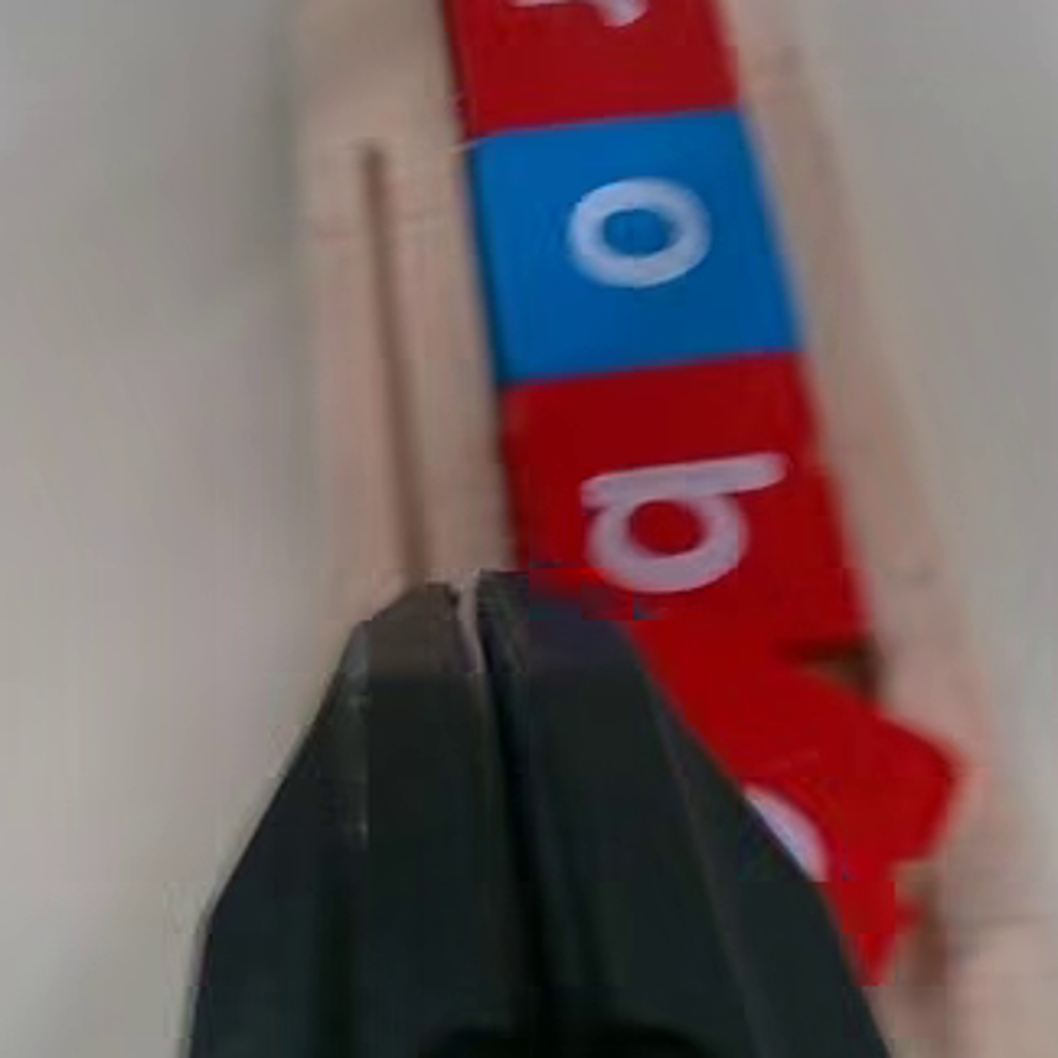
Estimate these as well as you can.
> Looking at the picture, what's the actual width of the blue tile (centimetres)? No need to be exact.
Approx. 3 cm.
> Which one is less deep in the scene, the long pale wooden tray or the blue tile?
The long pale wooden tray.
